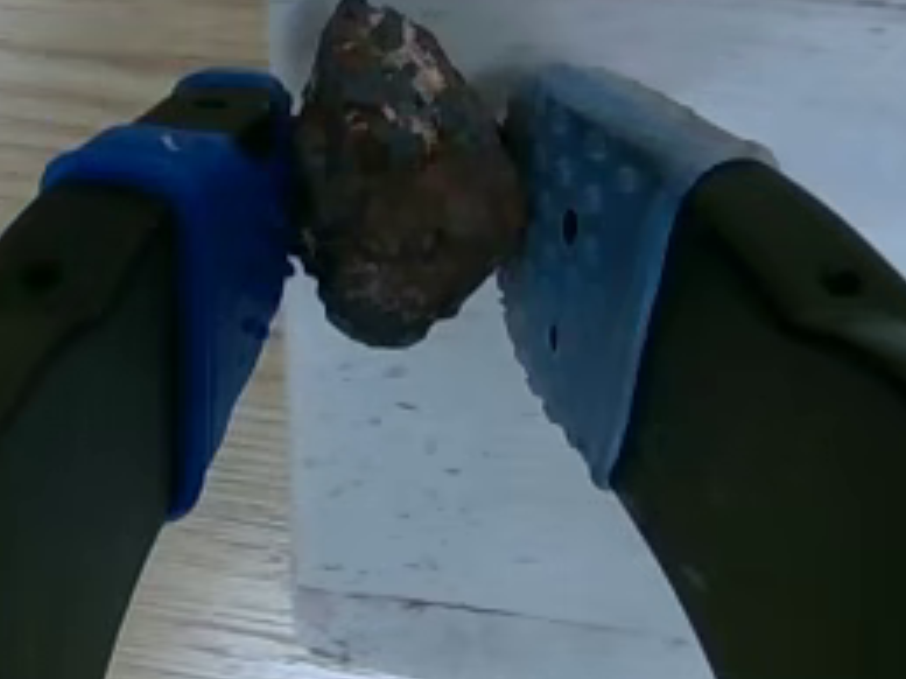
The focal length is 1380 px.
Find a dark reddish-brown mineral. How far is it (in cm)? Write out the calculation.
Location: (414, 201)
Opposite edges: (297, 171), (510, 157)
Span in pixels = √((510 − 297)² + (171 − 157)²) = 213 px
True span ≈ 2.0 cm
Depth = focal length × true span ÷ span in pixels = 1380 × 2.0 ÷ 213 = 13.0 cm
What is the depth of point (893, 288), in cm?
9.8
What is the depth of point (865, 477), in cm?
8.9
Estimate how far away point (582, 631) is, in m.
0.143
